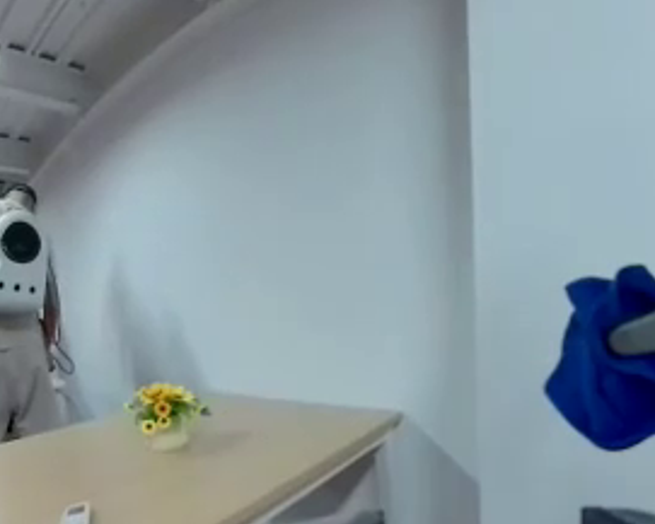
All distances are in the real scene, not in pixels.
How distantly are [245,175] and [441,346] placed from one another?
3.600 ft

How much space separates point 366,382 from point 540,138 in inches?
35.29

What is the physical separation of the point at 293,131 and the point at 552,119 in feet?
3.330

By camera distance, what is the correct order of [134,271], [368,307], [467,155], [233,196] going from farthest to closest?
[134,271]
[233,196]
[368,307]
[467,155]

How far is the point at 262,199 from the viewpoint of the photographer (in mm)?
1545

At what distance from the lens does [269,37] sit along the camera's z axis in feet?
5.471

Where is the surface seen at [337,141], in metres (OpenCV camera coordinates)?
(0.022, -0.433, 1.344)

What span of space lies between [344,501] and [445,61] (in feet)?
5.141

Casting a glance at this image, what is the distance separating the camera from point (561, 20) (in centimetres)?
69.2

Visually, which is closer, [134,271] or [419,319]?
[419,319]

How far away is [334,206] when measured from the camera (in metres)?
1.316

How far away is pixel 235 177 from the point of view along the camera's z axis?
5.460 feet

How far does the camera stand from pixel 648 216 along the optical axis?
54.0cm

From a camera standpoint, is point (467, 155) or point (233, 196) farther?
point (233, 196)

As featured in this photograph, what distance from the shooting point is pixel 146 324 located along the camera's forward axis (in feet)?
6.757

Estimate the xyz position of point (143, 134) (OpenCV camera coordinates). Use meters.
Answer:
(-1.126, -0.779, 2.273)

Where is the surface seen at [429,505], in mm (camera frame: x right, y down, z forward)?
(286, 797, 990)

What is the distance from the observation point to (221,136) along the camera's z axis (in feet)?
5.800

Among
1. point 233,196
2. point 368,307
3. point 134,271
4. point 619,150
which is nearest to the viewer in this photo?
point 619,150

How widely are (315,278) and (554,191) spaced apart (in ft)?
2.855

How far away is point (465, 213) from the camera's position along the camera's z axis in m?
1.020

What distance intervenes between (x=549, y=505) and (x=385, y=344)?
69.0 cm

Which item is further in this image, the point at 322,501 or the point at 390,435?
the point at 322,501
